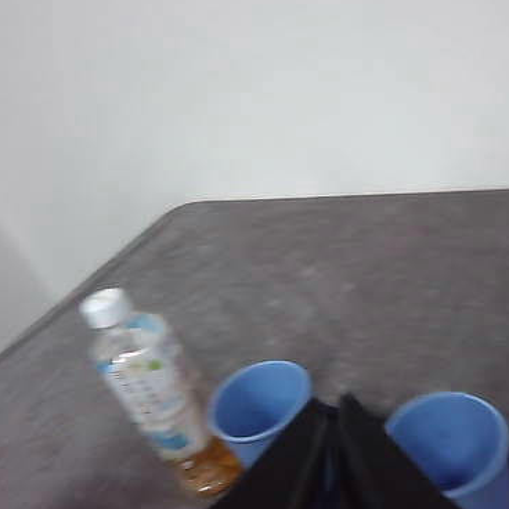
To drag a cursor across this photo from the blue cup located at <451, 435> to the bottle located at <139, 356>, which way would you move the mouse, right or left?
Left.
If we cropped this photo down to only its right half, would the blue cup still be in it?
Yes.
